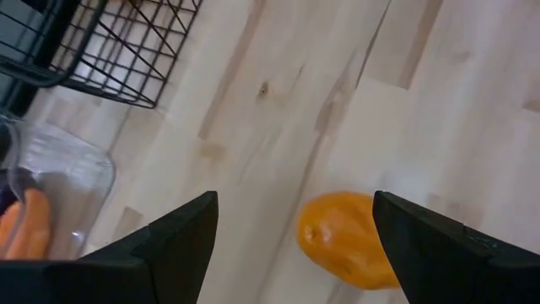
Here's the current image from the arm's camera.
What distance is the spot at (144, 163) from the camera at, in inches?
11.5
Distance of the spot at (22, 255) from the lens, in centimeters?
27.3
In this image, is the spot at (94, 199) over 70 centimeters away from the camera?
No
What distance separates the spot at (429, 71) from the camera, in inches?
9.6
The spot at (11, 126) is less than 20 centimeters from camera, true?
No
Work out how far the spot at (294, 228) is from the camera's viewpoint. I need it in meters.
0.248
